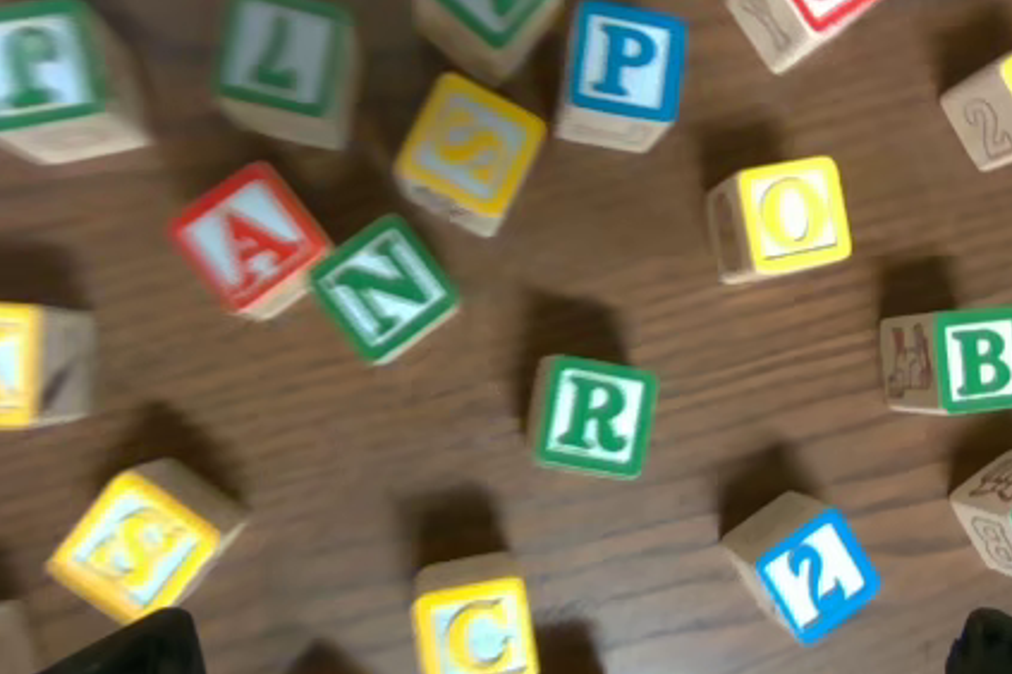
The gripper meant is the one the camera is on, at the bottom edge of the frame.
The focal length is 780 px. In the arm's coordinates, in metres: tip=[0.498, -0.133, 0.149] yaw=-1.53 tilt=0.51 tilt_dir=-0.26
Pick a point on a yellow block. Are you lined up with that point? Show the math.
Yellow block: at (472, 620)
Going straight down, the gripper lands at: (491, 506)
Gap right in the picture ~ -0.006 m
Gap up in the picture ~ -0.027 m
Picture right, in the arm's axes = (cos(yaw), sin(yaw)) = (cos(-1.53), sin(-1.53)) = (0.041, -0.999)
Picture up, in the arm's axes = (-sin(yaw), cos(yaw)) = (0.999, 0.041)
Move = gap right * picture right + gap up * picture up = -0.006 * (0.041, -0.999) + (-0.027) * (0.999, 0.041) = (-0.027, 0.005) m
Target = tip + move = (0.498, -0.133) + (-0.027, 0.005) = (0.471, -0.128) m
Distance to move = sqrt((-0.027)**2 + 0.005**2) = 0.027 m
Lined up (within 0.02 m)? 0.027 >= 0.02, so no
